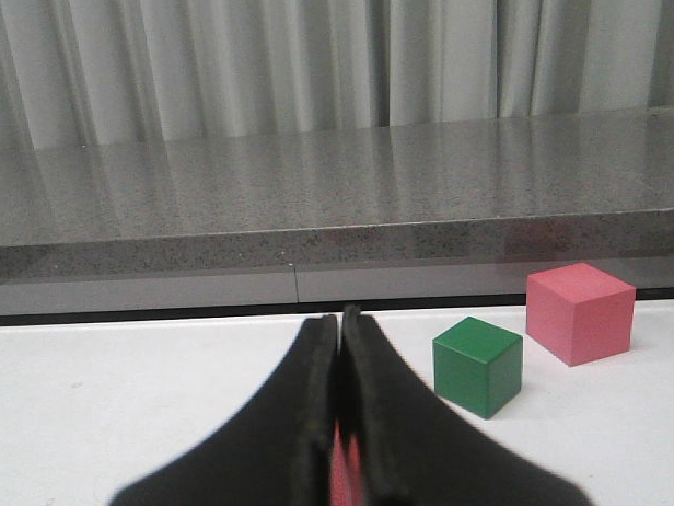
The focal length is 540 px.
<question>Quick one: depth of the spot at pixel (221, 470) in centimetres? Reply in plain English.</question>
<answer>6.3 cm from the camera.</answer>
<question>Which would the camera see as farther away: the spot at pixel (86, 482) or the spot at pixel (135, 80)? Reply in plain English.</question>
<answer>The spot at pixel (135, 80) is the more distant one.</answer>
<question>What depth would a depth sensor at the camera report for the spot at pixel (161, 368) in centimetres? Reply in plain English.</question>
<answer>Maybe 51.0 cm.</answer>
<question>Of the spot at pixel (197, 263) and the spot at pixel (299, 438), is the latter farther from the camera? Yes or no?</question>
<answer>No</answer>
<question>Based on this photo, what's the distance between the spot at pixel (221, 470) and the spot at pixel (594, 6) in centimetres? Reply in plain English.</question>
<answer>~124.5 cm</answer>
